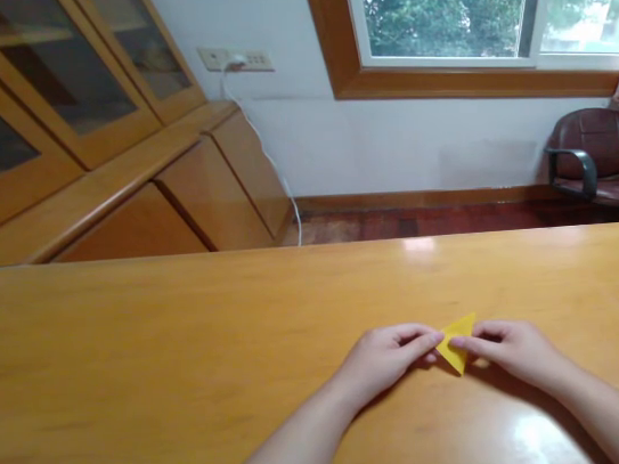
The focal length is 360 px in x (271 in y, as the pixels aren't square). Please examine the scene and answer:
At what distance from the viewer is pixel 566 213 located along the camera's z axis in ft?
5.265

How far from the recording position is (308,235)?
6.430 feet

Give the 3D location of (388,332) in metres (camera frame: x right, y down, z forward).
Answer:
(0.077, 0.144, 0.381)

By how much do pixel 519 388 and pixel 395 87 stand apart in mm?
1655

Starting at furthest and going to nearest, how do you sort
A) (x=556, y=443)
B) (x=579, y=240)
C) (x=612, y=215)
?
(x=612, y=215) → (x=579, y=240) → (x=556, y=443)

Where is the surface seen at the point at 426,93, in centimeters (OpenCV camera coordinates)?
(49.4, -83.0, 158.8)

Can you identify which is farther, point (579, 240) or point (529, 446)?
point (579, 240)

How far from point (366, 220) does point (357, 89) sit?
82.6 cm

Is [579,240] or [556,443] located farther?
[579,240]

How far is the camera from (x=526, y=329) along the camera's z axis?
32.2cm

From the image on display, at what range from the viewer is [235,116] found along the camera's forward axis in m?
1.673

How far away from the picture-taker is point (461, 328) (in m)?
0.372

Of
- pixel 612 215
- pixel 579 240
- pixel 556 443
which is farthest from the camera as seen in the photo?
pixel 612 215

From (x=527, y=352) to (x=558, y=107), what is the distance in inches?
67.58

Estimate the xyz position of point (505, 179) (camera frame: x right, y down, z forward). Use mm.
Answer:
(1008, -400, 1757)

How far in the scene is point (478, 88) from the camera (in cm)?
149.8

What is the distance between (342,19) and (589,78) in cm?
105.0

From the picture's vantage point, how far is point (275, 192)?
1917 mm

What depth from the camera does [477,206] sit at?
5.960 feet

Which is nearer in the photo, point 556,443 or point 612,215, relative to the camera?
point 556,443

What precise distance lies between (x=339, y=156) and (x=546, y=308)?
1.638m

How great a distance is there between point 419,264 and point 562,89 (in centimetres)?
153.8

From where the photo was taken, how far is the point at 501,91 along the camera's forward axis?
147.5cm
